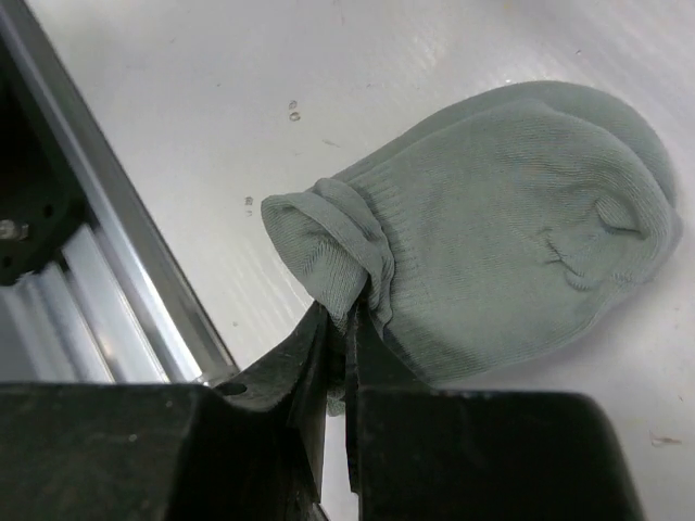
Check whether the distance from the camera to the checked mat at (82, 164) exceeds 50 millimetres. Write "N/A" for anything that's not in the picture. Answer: N/A
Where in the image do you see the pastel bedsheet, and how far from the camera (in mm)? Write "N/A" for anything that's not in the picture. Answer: N/A
Locate a grey sock with one point. Write "N/A" for anything that's not in the picture. Answer: (510, 228)
